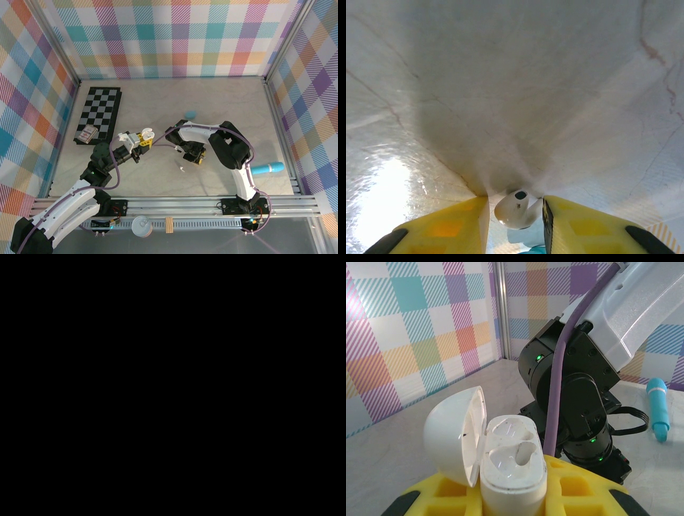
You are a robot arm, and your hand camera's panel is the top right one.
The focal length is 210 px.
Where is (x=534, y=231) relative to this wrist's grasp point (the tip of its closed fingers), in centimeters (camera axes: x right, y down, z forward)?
(1.6, 4.8, 7.4)

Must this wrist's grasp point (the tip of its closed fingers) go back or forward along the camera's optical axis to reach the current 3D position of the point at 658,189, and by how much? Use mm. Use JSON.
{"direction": "forward", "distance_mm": 62}

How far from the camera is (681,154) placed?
103 mm

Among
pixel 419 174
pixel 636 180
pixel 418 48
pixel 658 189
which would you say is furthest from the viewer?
pixel 658 189

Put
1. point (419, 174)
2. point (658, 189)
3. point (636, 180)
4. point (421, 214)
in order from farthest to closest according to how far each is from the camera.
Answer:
point (658, 189), point (636, 180), point (421, 214), point (419, 174)

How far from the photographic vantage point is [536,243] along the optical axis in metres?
0.21

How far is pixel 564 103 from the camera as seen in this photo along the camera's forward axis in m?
0.05

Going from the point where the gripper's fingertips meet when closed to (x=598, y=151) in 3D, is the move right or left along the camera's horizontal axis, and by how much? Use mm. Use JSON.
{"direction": "right", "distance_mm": 31}

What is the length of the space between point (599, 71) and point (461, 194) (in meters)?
0.07

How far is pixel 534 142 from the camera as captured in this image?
62mm

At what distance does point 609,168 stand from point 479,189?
59 mm

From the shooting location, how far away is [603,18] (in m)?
0.04

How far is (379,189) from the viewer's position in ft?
0.21

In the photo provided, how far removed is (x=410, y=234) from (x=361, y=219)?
0.111 ft

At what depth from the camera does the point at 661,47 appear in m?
0.04

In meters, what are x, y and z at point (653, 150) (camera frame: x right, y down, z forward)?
(0.062, 0.010, 0.090)

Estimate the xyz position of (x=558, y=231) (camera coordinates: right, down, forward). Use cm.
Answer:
(1.4, 3.2, 6.3)

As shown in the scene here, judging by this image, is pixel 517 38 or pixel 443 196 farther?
pixel 443 196

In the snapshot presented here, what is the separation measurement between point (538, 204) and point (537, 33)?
90mm

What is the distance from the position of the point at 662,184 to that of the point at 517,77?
6.14 inches

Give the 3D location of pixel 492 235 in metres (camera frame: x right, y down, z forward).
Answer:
(-0.014, 0.075, 0.144)

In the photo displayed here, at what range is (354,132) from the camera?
1.70 inches

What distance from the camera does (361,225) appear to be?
3.32 inches

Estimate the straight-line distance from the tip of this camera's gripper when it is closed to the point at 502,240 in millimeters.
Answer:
88

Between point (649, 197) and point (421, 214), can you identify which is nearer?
point (421, 214)

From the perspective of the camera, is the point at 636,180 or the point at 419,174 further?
the point at 636,180
